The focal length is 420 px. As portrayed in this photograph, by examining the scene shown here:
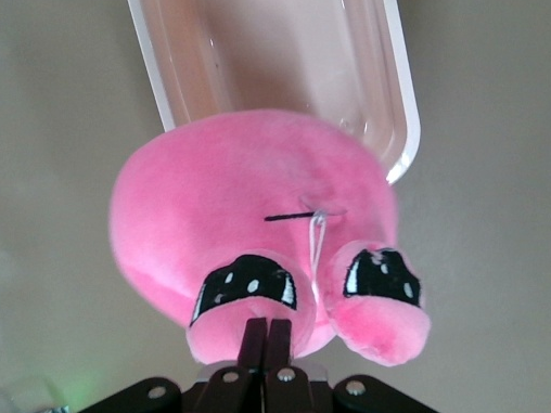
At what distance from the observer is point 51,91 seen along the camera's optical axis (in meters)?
0.552

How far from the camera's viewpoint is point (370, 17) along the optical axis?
456 mm

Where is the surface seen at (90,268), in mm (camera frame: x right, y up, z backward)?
(-259, -86, -605)

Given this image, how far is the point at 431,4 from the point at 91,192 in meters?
0.498

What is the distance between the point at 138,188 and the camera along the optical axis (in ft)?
0.717

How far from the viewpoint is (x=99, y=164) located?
0.569 metres

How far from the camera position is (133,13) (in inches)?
15.18

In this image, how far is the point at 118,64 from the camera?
53.5 centimetres

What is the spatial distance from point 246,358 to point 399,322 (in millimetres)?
66

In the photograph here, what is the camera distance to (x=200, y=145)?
221mm

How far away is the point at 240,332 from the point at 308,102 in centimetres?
40.7

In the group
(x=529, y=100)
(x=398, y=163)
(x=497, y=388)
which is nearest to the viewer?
(x=398, y=163)

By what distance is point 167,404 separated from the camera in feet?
0.358

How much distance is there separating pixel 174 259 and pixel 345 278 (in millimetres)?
84

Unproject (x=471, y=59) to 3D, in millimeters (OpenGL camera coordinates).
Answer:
(239, 180, -491)

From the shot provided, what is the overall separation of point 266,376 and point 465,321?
530 millimetres

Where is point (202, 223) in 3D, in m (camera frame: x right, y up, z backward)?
(-0.036, -0.008, -0.209)

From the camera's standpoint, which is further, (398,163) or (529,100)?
(529,100)

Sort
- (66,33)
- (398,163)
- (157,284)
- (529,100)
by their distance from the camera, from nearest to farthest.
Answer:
(157,284) → (398,163) → (529,100) → (66,33)

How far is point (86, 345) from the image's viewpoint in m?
0.634

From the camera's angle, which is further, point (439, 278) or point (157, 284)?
point (439, 278)

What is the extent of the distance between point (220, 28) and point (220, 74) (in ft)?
0.178

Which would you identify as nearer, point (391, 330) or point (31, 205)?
point (391, 330)
